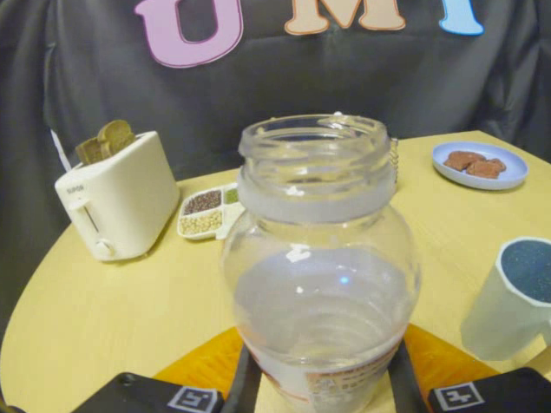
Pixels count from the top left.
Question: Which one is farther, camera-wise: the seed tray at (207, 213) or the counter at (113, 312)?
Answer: the seed tray

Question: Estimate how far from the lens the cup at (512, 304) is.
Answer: 4.8 inches

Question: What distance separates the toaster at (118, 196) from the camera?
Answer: 13.7 inches

